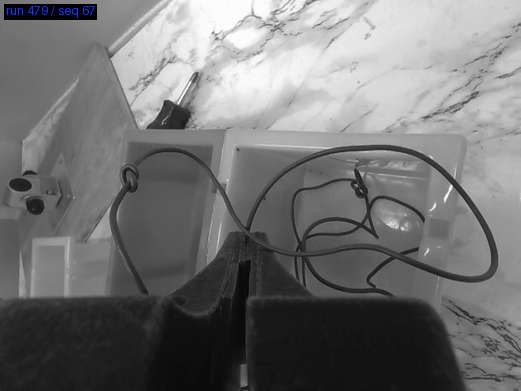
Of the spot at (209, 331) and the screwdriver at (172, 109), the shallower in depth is the spot at (209, 331).
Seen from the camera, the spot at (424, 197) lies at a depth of 18 cm.
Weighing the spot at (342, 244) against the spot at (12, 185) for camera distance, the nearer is the spot at (342, 244).
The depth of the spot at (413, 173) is 19 cm.
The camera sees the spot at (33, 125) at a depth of 69 cm.
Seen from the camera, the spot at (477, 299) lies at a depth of 17 cm.
